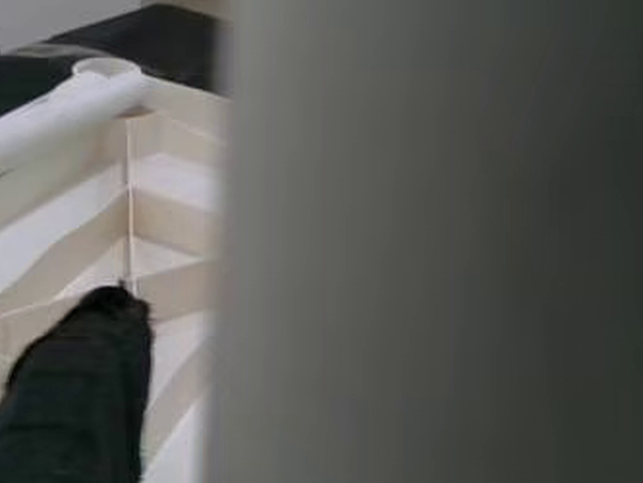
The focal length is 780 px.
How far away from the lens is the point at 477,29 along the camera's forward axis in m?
0.054

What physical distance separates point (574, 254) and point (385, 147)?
0.015 m

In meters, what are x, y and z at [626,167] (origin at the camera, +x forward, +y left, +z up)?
(0.051, -0.019, 0.005)

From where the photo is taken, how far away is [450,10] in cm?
5.4

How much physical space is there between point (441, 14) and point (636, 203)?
1.8cm

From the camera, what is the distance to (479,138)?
0.055 m

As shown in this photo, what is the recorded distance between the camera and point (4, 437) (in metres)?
0.070

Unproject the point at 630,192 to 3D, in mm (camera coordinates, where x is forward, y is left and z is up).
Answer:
(51, -19, 3)

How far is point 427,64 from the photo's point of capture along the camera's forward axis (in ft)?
0.182

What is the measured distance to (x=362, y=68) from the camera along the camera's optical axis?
0.190 feet

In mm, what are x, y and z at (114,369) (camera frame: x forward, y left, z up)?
(84, 23, -14)

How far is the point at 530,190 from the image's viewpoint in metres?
0.055

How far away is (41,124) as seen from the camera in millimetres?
474

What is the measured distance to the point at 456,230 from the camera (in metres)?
0.057
